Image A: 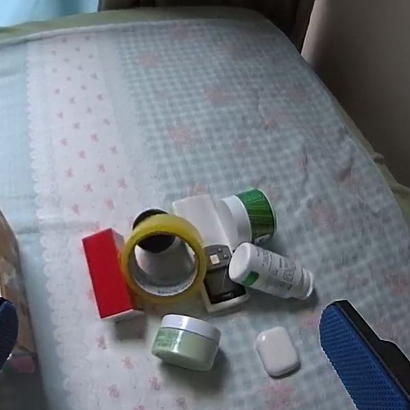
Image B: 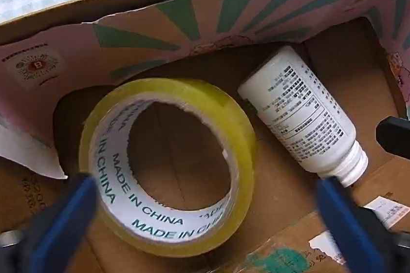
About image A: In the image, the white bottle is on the right.
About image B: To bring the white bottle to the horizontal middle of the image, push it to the left.
